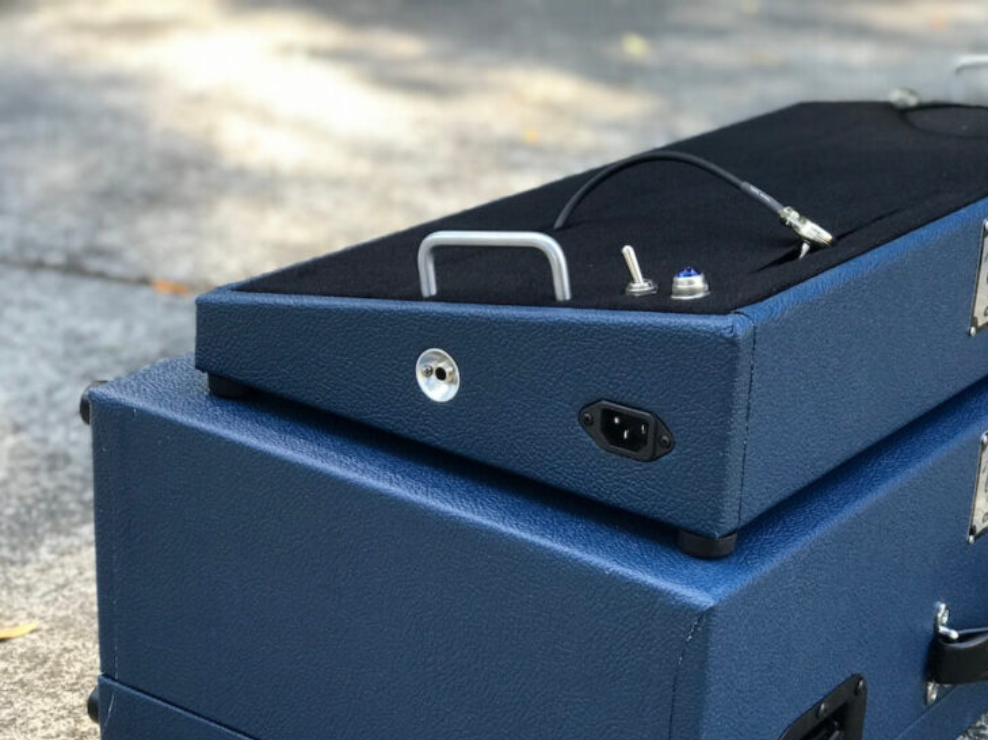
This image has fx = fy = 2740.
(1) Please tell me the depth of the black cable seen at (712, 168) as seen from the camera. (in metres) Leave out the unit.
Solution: 1.55
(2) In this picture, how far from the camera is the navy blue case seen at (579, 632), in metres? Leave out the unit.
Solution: 1.46
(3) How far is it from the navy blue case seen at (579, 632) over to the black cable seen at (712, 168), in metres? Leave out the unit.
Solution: 0.28
